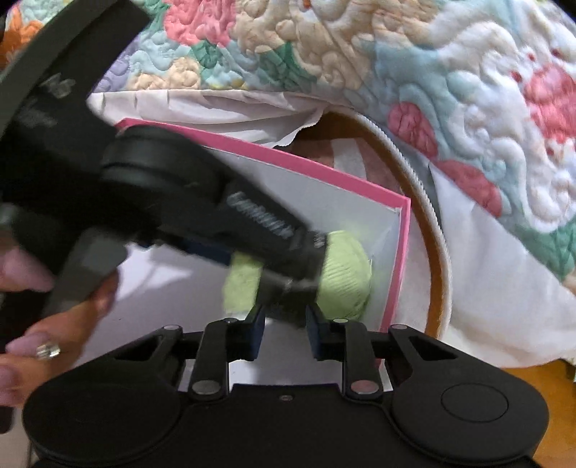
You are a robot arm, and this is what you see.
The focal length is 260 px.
Please report how much more distance separates the camera from the spot at pixel (305, 177) than from the spot at pixel (92, 376). In centimetres, please. Round it.
Answer: 14 cm
Which one is farther, camera-wise: the spot at pixel (361, 211) or the spot at pixel (338, 31)?
Answer: the spot at pixel (361, 211)
What's the distance from my viewpoint to the spot at pixel (314, 55) in centimetres? Round it.
Answer: 15 cm
What's the distance from my viewpoint to the spot at pixel (237, 33) in centimetres? Round it.
Answer: 17 cm
Tell me how far into the scene the spot at pixel (333, 37) sits, measured from the camera. In centimetres, please. Round it.
Answer: 13 cm
